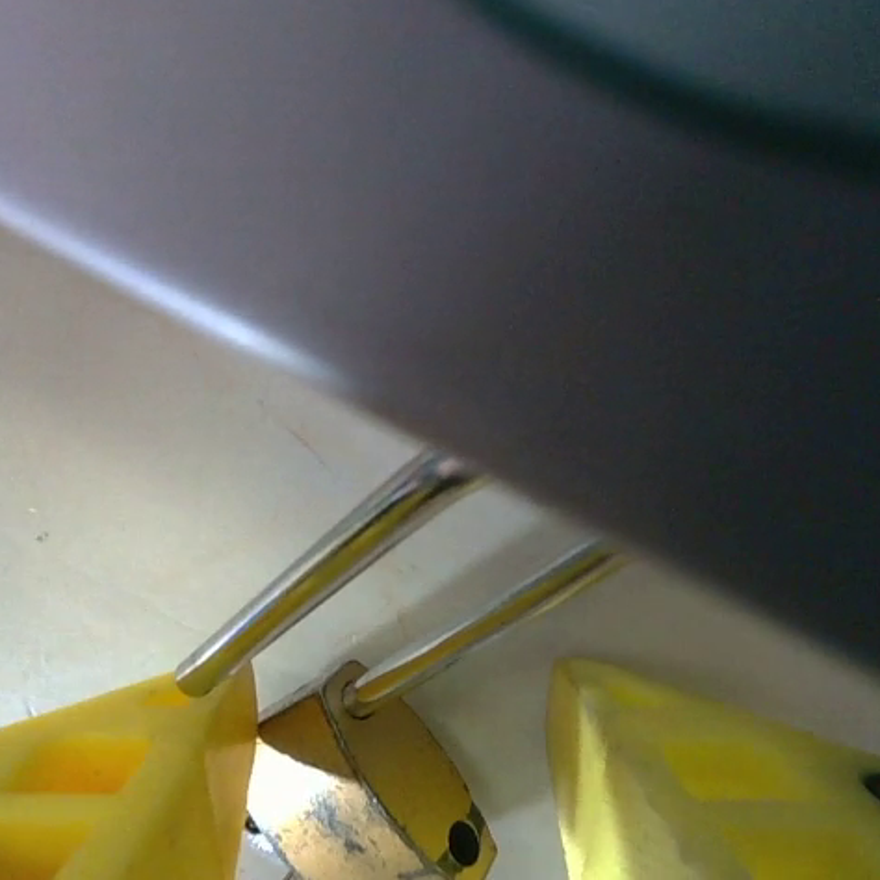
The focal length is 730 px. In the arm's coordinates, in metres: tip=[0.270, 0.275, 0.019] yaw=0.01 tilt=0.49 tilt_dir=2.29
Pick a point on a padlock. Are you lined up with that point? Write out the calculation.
Padlock: at (361, 806)
Going straight down, the gripper lands at: (420, 674)
Offset right in the picture ≈ -0.004 m
Offset up in the picture ≈ -0.012 m
Picture right, in the arm's axes = (cos(yaw), sin(yaw)) = (cos(0.01), sin(0.01)) = (1.000, 0.010)
Picture up, in the arm's axes = (-sin(yaw), cos(yaw)) = (-0.010, 1.000)
Move = offset right * picture right + offset up * picture up = -0.004 * (1.000, 0.010) + (-0.012) * (-0.010, 1.000) = (-0.004, -0.012) m
New position = tip + move = (0.270, 0.275) + (-0.004, -0.012) = (0.266, 0.263) m
Distance to move = sqrt((-0.004)^2 + (-0.012)^2) = 0.013 m
Lined up (within 0.02 m)? 0.013 < 0.02, so yes
